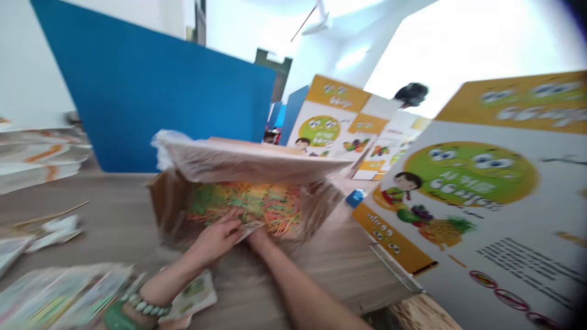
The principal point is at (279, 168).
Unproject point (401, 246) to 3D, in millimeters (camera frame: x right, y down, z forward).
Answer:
(357, 302, 422)

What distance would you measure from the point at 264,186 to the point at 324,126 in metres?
0.43

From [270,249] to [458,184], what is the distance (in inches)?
18.30

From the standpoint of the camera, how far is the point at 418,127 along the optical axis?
0.86 meters

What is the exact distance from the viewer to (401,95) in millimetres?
1068

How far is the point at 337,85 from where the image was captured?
0.52 meters

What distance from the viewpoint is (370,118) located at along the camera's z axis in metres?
0.64

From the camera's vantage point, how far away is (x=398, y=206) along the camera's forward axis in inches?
17.00

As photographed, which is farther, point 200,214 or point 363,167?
point 363,167

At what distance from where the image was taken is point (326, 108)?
1.866 ft

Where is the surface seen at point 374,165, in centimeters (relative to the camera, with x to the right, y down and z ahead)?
(65.1, -3.1, 99.2)

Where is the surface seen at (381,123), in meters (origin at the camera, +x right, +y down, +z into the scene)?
(0.492, -0.292, 0.696)

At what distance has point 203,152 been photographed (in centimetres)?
22.4

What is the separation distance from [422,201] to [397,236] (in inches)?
6.60

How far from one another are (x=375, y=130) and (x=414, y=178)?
43.0cm

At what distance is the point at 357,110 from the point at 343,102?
89mm

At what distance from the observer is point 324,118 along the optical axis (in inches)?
23.44

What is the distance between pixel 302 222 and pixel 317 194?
5.21 inches

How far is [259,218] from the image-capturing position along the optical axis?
1.270 feet
